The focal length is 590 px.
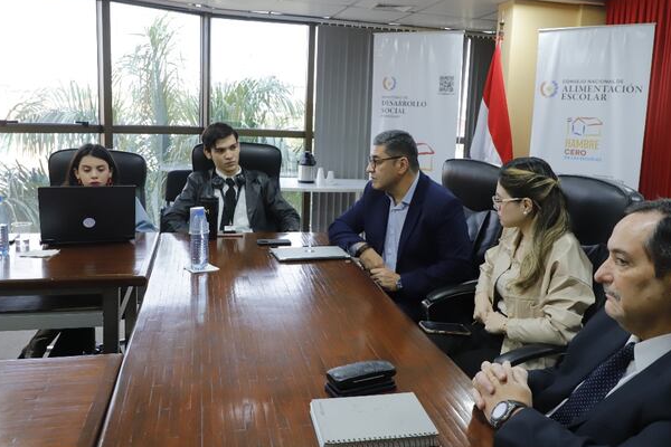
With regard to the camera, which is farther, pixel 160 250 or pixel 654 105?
pixel 654 105

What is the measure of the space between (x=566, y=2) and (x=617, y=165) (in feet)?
5.00

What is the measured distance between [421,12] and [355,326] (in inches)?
178

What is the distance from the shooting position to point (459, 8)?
17.2 feet

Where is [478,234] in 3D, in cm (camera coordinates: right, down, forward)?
(69, 5, 283)

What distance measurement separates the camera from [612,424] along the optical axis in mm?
1036

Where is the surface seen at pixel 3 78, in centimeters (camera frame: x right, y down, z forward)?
(-266, -117, 483)

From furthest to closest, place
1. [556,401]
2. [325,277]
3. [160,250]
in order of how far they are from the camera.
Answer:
1. [160,250]
2. [325,277]
3. [556,401]

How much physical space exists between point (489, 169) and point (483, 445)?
1.98m

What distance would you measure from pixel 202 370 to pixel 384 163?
4.95 feet

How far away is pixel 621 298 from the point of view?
1.14 m

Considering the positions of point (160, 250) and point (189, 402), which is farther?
point (160, 250)

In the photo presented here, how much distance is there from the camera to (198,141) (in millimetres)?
5967

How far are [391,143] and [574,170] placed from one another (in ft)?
8.50

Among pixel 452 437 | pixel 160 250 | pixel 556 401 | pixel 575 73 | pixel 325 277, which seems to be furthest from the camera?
pixel 575 73

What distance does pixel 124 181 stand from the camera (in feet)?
12.2

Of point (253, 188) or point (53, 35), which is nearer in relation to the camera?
point (253, 188)

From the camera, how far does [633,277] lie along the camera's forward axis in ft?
3.66

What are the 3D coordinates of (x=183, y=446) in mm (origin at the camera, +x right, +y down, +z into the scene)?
(-270, 398, 1078)

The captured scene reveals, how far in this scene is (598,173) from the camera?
4514mm

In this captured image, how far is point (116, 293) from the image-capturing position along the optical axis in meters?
2.25

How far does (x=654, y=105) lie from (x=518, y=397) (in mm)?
4237

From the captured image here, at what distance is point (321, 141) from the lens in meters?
6.50
